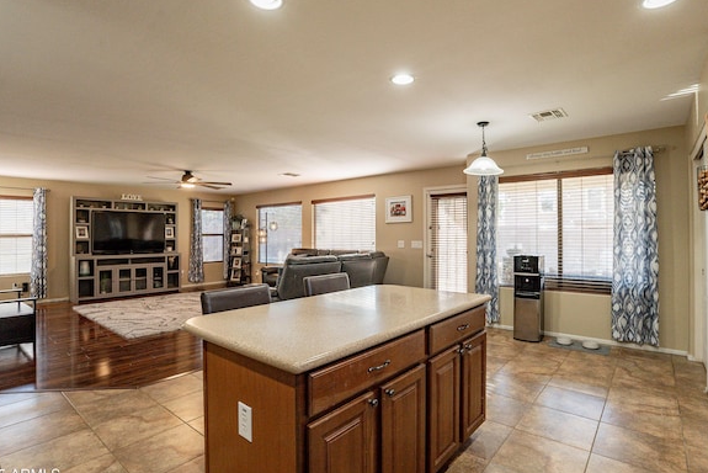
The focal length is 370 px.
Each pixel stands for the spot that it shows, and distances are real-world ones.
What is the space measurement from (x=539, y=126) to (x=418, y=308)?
9.78 ft

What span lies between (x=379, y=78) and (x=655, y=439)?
3134 millimetres

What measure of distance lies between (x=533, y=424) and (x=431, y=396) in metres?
1.23

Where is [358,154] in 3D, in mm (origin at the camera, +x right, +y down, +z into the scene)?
(79, -1192, 5342)

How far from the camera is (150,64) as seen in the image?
2573 millimetres

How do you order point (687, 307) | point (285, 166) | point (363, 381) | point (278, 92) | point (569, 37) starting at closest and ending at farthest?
point (363, 381) → point (569, 37) → point (278, 92) → point (687, 307) → point (285, 166)

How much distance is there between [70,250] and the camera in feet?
25.6

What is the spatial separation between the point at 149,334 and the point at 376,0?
4787 mm

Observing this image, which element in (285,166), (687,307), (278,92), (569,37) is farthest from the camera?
(285,166)

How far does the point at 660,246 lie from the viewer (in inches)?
157

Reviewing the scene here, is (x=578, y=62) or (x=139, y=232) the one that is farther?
(x=139, y=232)

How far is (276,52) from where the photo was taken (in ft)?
7.86

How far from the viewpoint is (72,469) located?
2.14 m

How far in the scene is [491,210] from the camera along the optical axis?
502cm

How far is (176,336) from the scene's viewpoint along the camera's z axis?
4.81 metres

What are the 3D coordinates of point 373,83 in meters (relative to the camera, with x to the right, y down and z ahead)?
(0.16, -1.20, 2.88)

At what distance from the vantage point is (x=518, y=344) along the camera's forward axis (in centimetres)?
442

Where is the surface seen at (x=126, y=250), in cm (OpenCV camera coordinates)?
(-501, 31, 827)

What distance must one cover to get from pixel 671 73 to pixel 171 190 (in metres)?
9.39

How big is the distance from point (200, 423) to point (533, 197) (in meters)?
4.53

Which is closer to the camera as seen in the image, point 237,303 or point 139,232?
point 237,303

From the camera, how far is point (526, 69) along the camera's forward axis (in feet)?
8.56
